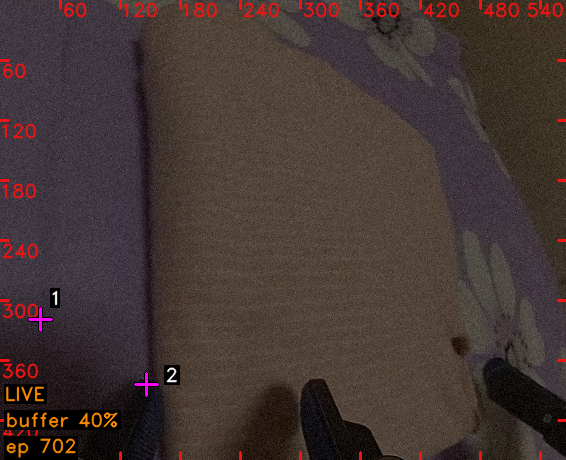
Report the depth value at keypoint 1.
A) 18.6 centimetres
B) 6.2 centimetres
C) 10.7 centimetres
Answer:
C
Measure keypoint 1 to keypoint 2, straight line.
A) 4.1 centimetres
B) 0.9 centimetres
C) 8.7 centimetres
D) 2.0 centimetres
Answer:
A
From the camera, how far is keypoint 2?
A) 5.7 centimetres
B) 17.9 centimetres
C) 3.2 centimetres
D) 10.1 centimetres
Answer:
D
